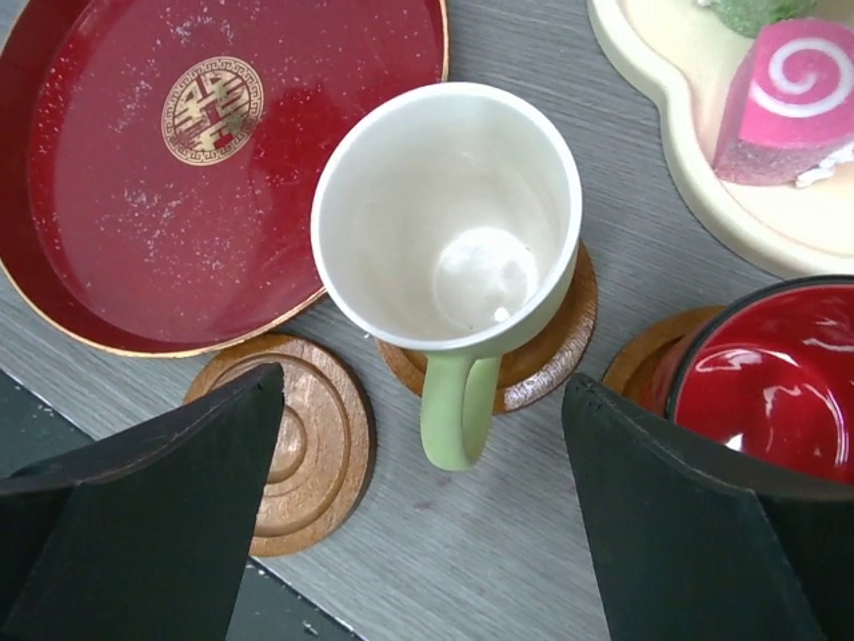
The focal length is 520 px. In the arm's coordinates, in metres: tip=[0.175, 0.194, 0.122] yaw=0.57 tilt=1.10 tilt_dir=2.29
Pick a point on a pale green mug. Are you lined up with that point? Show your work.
Pale green mug: at (446, 212)
Spot straight below the gripper: (430, 386)
Gap right in the image ≈ -0.006 m, ignoring height (the point only appears right of the landing spot because of the viewpoint)
Gap up in the image ≈ 0.075 m
Image right, in the arm's axes = (cos(yaw), sin(yaw)) = (cos(0.57), sin(0.57)) = (0.842, 0.540)
Image up, in the arm's axes = (-sin(yaw), cos(yaw)) = (-0.540, 0.842)
Move = gap right × image right + gap up × image up = -0.006 × (0.842, 0.540) + 0.075 × (-0.540, 0.842) = (-0.046, 0.060) m
Goal = tip + move = (0.175, 0.194) + (-0.046, 0.060) = (0.129, 0.254) m
Distance to move = √((-0.046)² + 0.060²) = 0.076 m
Lined up (within 0.02 m)? 0.076 ≥ 0.02, so no
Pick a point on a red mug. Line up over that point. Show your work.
Red mug: at (757, 381)
Spot straight below the gripper: (430, 386)
Gap right in the image ≈ 0.116 m
Gap up in the image ≈ 0.007 m
Image right, in the arm's axes = (cos(yaw), sin(yaw)) = (cos(0.57), sin(0.57)) = (0.842, 0.540)
Image up, in the arm's axes = (-sin(yaw), cos(yaw)) = (-0.540, 0.842)
Move = gap right × image right + gap up × image up = 0.116 × (0.842, 0.540) + 0.007 × (-0.540, 0.842) = (0.094, 0.069) m
Goal = tip + move = (0.175, 0.194) + (0.094, 0.069) = (0.269, 0.263) m
Distance to move = √(0.094² + 0.069²) = 0.117 m
Lined up already (within 0.02 m)? 0.117 ≥ 0.02, so no
